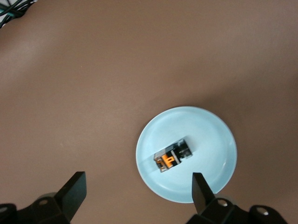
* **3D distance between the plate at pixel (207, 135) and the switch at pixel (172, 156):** 7.9 centimetres
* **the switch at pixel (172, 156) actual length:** 6.6 centimetres
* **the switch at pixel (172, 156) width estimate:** 3.7 centimetres
